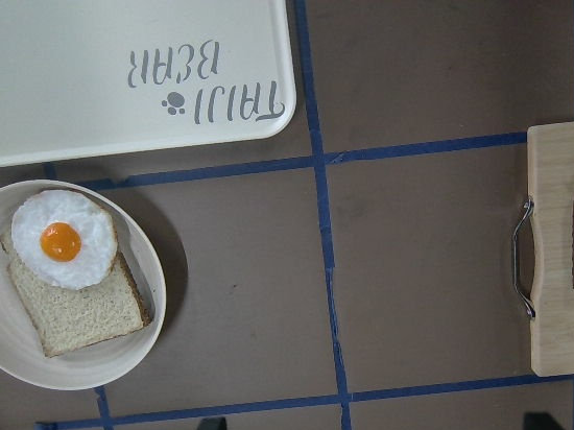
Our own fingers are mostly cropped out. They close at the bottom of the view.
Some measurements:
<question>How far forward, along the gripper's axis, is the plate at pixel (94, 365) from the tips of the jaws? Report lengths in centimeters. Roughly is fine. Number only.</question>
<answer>30</answer>
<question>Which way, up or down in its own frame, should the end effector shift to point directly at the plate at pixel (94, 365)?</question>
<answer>down</answer>
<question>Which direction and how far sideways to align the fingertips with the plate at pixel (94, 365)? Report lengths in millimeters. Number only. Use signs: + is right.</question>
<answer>-249</answer>
